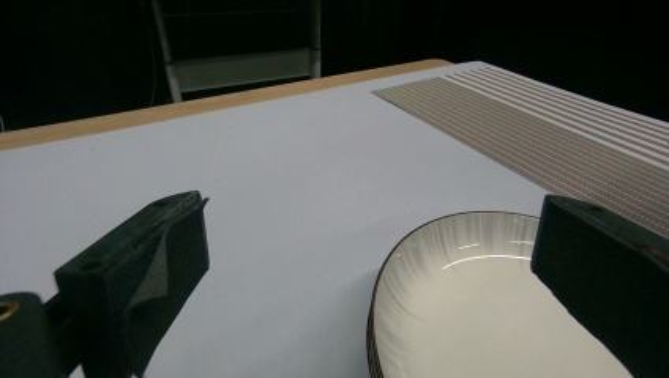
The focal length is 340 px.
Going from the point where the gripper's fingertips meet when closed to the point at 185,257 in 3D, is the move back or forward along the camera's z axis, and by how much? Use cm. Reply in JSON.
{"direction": "back", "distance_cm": 3.5}

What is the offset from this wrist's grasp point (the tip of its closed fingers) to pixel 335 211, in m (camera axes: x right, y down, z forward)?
(-0.009, 0.012, 0.181)

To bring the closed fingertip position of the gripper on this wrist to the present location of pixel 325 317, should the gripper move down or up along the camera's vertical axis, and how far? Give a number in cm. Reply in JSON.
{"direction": "down", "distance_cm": 7.2}

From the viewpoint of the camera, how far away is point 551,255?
3.38 inches

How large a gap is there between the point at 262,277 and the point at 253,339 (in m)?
0.045

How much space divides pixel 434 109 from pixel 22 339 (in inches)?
19.01

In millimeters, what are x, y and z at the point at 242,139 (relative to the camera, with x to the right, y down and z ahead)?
(-105, -57, 388)

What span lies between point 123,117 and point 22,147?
0.121 m

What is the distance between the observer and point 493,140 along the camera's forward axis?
1.339 feet

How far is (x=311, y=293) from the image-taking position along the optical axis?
8.89 inches

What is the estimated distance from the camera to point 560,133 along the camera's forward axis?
1.418ft

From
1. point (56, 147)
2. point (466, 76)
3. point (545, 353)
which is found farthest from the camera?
point (466, 76)

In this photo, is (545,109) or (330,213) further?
(545,109)

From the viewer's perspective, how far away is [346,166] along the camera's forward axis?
1.157 ft

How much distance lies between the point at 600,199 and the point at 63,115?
6.000 feet

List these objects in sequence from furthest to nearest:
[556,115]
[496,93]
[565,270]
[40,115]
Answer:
[40,115], [496,93], [556,115], [565,270]

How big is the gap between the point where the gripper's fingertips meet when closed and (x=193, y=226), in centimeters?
5.4

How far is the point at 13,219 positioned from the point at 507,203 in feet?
1.358

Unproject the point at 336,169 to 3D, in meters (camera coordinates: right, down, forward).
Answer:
(0.002, -0.020, 0.347)

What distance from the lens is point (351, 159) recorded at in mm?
362

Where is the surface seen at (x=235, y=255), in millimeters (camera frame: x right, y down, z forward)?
(-72, 49, 249)

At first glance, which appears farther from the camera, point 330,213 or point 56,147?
point 56,147

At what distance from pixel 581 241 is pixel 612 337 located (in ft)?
0.066

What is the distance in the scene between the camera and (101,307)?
56 millimetres

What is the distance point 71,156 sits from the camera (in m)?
0.345

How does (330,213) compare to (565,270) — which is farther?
(330,213)

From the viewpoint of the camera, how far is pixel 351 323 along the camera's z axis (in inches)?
8.25
